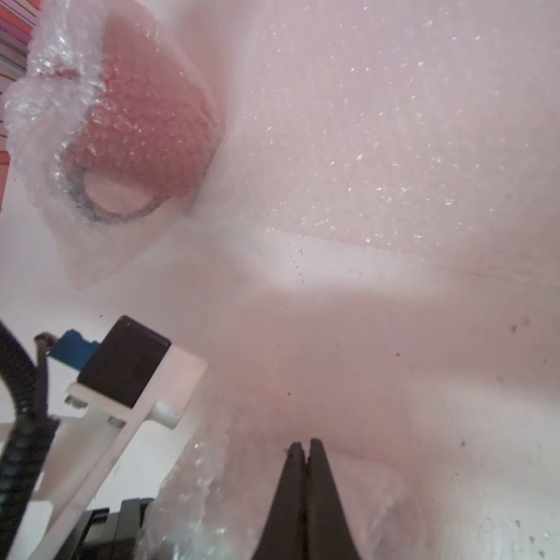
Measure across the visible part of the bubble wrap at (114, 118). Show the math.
True span ≈ 12.3 cm
Opposite edges: (17, 170), (198, 74)
Apparent span = √((198 - 17)² + (170 - 74)²) = 205 px
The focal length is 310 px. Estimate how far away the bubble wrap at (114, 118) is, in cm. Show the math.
Depth = focal length × true span / apparent span = 310 × 12.3 / 205 = 18.6 cm
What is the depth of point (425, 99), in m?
0.174
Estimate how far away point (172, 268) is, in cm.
25.3
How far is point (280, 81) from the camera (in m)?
0.224
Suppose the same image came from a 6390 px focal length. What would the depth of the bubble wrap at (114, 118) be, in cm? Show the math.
Depth = focal length × true span / apparent span = 6390 × 12.3 / 205 = 383.4 cm
